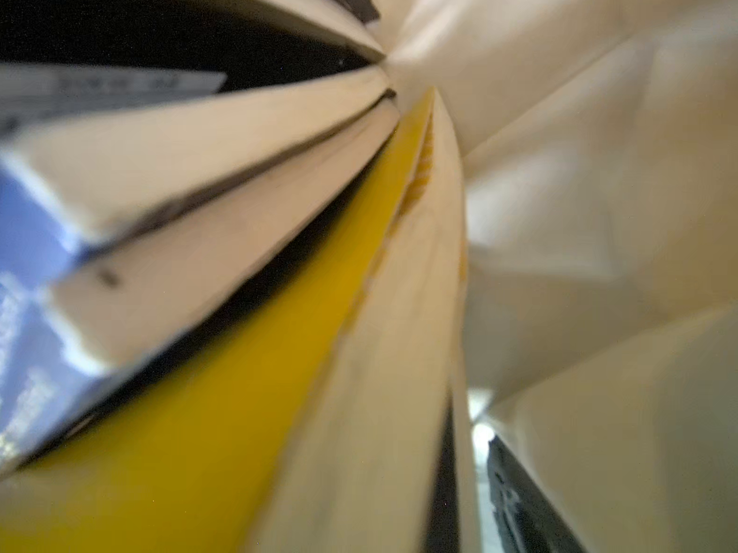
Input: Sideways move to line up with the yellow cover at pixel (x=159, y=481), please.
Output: Left 2.4 cm.
